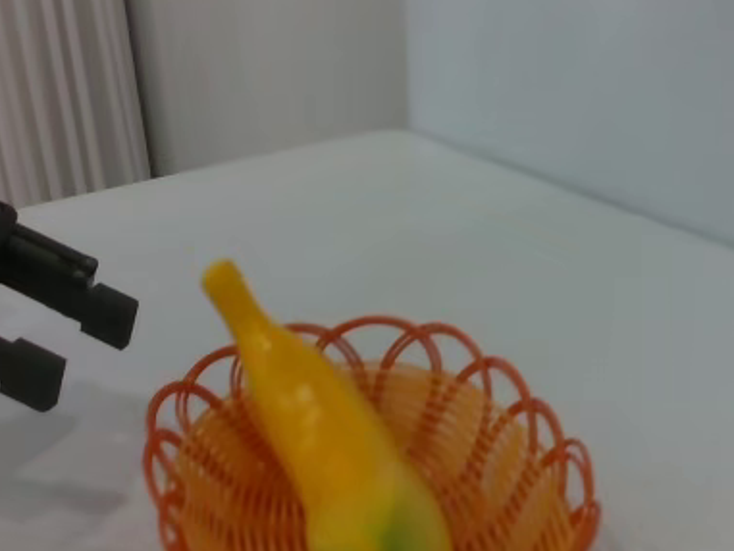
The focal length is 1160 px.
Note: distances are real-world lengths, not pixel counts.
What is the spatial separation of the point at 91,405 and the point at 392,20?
528 millimetres

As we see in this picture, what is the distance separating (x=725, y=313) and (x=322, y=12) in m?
0.598

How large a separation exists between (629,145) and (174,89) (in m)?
0.919

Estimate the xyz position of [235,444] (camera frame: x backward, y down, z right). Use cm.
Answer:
(-38.1, 5.5, -4.3)

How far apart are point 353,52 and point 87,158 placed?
682mm

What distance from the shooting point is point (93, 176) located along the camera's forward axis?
5.191ft

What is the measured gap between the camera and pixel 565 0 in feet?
2.131

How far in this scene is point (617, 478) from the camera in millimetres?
402

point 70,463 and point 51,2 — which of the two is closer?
point 70,463

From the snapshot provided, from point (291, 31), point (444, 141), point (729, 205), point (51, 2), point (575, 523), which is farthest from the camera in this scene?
point (51, 2)

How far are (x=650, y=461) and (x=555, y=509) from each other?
9.0cm

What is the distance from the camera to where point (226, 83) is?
1.287m

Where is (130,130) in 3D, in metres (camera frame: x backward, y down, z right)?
(-1.585, -0.199, -0.324)

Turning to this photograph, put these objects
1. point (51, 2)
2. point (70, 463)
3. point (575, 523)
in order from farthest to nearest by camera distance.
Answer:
1. point (51, 2)
2. point (70, 463)
3. point (575, 523)

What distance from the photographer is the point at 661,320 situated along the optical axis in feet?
1.694

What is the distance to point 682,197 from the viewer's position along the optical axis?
2.007ft

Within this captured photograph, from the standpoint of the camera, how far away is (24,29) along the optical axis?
145.8 cm

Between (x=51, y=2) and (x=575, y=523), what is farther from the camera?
(x=51, y=2)

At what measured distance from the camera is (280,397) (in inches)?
13.79

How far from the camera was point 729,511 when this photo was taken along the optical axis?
38.1 cm

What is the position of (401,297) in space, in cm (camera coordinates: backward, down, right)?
(-56.3, 1.1, 1.7)

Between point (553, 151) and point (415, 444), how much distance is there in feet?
1.104

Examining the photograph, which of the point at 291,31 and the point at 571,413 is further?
the point at 291,31
